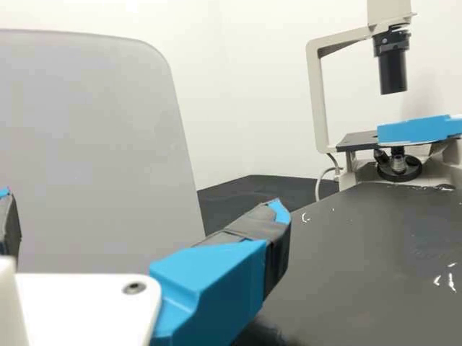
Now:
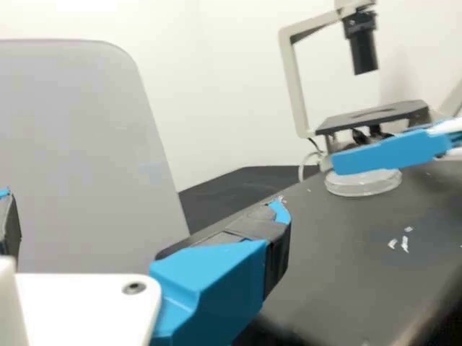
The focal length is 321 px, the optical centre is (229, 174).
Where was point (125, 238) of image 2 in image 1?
[141, 243]
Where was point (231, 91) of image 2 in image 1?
[247, 99]
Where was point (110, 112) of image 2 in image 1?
[138, 110]
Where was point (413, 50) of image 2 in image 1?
[441, 73]
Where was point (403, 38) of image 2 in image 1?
[430, 61]
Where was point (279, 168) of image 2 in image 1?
[289, 180]
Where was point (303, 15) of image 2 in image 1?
[328, 29]
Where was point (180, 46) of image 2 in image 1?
[200, 49]
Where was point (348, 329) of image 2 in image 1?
out of view
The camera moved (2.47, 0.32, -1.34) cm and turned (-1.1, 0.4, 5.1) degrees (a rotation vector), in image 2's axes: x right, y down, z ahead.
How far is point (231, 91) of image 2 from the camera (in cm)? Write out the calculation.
Match in image 1: (247, 99)
Lens distortion: small
Corrected for the turn = (247, 99) rotated by (1.1, -0.4, -5.1) degrees = (238, 91)
Parallax in x = 238 - 231 = 7 px, too small to triangulate
Depth by eye ≈ 122.1 cm
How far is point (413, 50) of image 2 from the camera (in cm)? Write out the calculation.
Match in image 1: (441, 73)
Lens distortion: too large to triangulate
Depth by eye ≈ 72.6 cm
